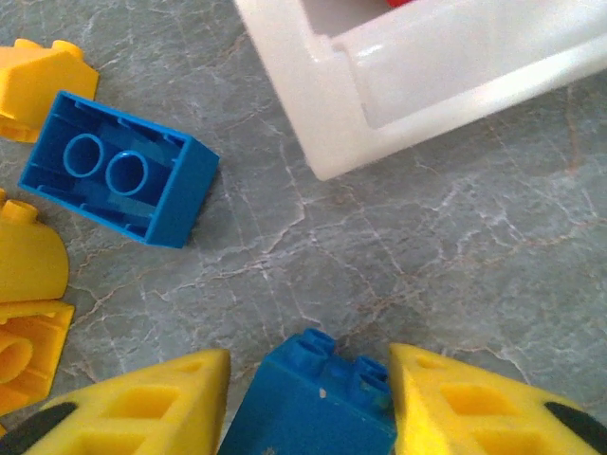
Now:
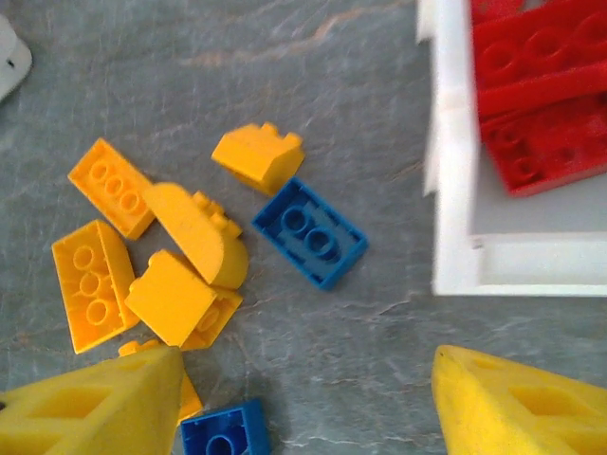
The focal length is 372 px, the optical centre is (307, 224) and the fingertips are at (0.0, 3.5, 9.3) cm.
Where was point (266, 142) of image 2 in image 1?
[11, 58]
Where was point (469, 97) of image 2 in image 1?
out of view
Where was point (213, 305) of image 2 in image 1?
[4, 334]
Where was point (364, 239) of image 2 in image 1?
[193, 143]
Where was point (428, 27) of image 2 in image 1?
out of view
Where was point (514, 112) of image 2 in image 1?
out of view
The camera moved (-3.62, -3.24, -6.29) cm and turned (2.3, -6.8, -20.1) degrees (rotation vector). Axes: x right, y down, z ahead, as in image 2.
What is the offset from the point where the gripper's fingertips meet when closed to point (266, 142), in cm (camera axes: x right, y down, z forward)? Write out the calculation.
Match in image 1: (11, 58)
Lens distortion: small
Without the rotation = (11, 58) rotated by (-2.3, 6.8, 20.1) degrees = (145, 11)
Shift in y = 11 − 142 = -131 px
Pixels from centre = 11 − 224 = -213 px
Depth = (focal length × move down − pixels from centre × move ahead) / shift = (372 × (-3.24) − (-213) × (-6.29)) / (-131) = (-1205.28 − 1339.77) / (-131) = -2545.05 / (-131) = 19.4 cm
Right of the camera = (x − centre x) × depth / focal length = (266 − 307) × 19.4 / 372 = -2.1 cm
Down from the camera = (y − centre y) × depth / focal length = (142 − 224) × 19.4 / 372 = -4.3 cm
Offset = (right, down, depth) − fingertips = (-2.1, -4.3, 19.4) − (0.0, 3.5, 9.3) = (-2.1, -7.8, 10.1) cm
If I closed now, would that point be between the fingertips? no
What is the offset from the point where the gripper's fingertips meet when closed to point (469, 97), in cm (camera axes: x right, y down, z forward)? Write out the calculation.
Match in image 1: out of view, so can't triangulate
Depth ≈ 11.3 cm
Right of the camera = (x − centre x) × depth / focal length = (469 − 307) × 11.3 / 372 = 4.9 cm
Down from the camera = (y − centre y) × depth / focal length = (97 − 224) × 11.3 / 372 = -3.9 cm
Offset = (right, down, depth) − fingertips = (4.9, -3.9, 11.3) − (0.0, 3.5, 9.3) = (4.9, -7.4, 2.0) cm
If I closed now, would that point be between the fingertips? no
